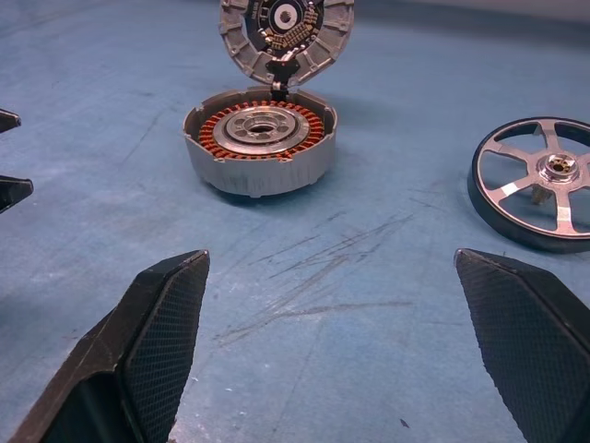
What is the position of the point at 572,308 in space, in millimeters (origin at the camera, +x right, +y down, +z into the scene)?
(52, 16, 66)

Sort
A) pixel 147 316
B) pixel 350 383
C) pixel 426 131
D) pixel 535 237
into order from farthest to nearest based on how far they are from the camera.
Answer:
pixel 426 131
pixel 535 237
pixel 350 383
pixel 147 316

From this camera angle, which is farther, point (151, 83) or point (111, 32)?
point (111, 32)

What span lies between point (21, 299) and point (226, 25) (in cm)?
21.2

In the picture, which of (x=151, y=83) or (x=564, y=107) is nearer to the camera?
(x=564, y=107)

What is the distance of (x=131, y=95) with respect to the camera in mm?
326

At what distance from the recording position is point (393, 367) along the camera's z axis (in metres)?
0.146

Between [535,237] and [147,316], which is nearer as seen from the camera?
[147,316]

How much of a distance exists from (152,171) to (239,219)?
7.9 cm

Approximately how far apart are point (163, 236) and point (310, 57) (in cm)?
15.5

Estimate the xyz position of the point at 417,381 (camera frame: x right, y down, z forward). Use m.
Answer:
(0.049, 0.062, 0.142)

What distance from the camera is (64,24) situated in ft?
1.579

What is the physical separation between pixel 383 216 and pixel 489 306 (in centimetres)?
12.7

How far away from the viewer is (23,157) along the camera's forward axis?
258 mm

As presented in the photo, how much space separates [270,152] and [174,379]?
0.491 feet

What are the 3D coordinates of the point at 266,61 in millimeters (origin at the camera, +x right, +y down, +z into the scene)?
(-17, -115, 257)

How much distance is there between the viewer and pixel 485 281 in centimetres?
8.7

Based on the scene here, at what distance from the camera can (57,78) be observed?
1.166 ft

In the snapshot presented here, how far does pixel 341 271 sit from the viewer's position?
0.597ft

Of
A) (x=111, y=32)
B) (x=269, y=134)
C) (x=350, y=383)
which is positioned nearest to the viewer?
(x=350, y=383)

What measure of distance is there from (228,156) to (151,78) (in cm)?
20.3

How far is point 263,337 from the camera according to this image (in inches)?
6.18

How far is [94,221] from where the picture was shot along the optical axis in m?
0.209
